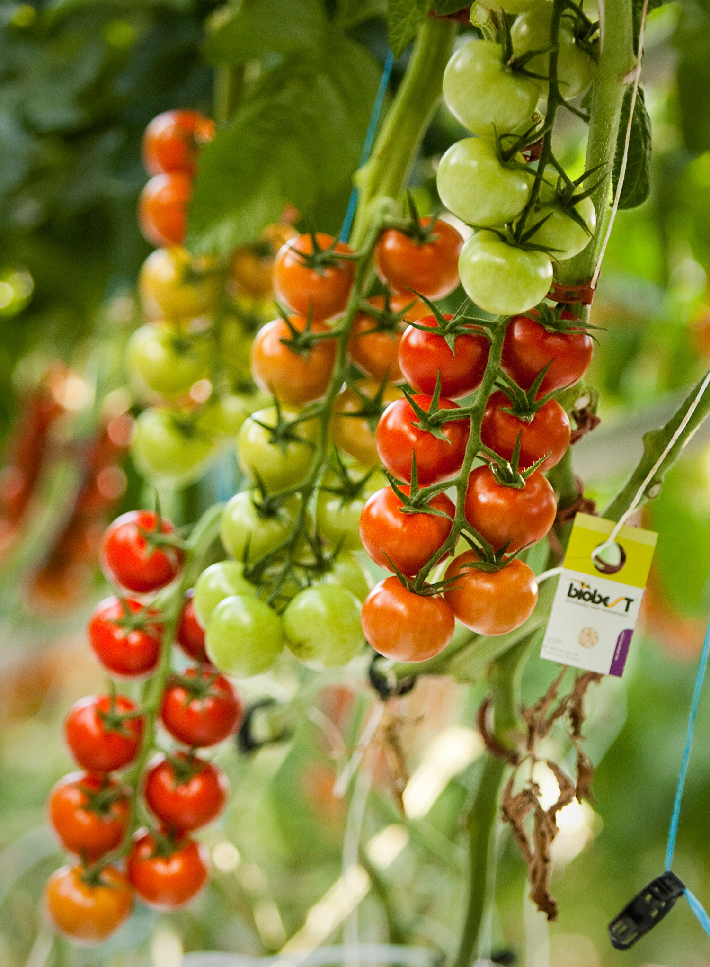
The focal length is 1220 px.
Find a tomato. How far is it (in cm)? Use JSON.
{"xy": [544, 351], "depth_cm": 51.1}
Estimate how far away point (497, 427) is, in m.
0.510
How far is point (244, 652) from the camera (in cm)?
57.8
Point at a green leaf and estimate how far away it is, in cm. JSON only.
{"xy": [635, 153], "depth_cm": 55.9}
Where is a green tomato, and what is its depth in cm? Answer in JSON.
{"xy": [487, 90], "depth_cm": 50.7}
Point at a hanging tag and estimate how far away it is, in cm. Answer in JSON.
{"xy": [598, 596], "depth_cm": 55.4}
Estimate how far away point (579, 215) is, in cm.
50.2
